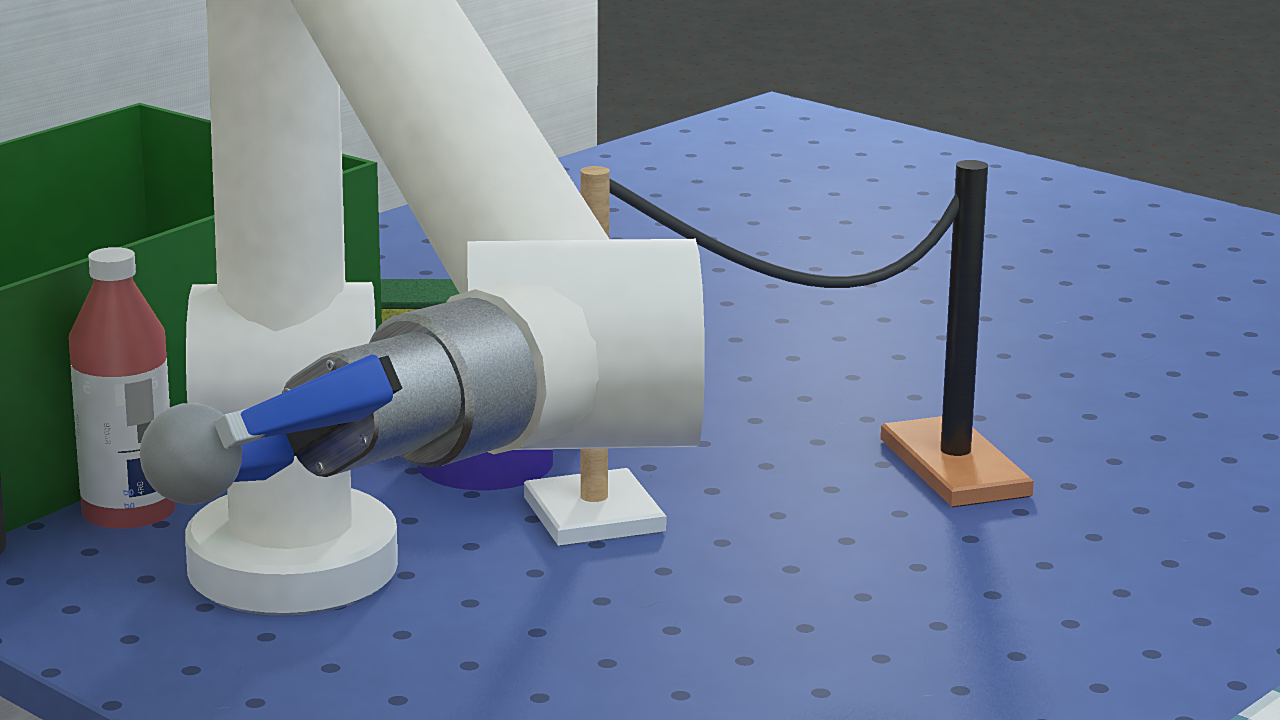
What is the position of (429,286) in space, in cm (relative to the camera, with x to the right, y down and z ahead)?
(-16.9, -5.9, 213.0)

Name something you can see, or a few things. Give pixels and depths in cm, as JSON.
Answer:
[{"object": "ball", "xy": [188, 455], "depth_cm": 110.7}]

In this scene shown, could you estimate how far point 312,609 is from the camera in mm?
1671

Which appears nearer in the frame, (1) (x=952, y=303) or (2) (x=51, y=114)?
(1) (x=952, y=303)

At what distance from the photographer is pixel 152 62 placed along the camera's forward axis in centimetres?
252.2

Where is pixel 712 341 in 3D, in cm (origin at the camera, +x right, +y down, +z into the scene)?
(5.8, -1.5, 212.9)

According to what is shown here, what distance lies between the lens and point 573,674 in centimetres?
160.4

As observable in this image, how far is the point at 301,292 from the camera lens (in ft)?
5.351

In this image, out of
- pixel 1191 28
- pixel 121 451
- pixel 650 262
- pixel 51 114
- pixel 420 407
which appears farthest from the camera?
pixel 1191 28

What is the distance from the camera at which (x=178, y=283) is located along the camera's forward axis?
1860 mm

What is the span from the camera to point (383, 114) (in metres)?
1.398

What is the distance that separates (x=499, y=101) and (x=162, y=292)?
545 mm

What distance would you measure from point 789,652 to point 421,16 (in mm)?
472

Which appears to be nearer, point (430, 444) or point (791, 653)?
point (430, 444)

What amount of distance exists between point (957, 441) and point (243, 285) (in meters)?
0.540

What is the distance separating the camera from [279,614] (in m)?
1.671

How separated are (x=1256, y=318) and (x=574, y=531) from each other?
71.2 cm

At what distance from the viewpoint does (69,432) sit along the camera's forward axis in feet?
5.935
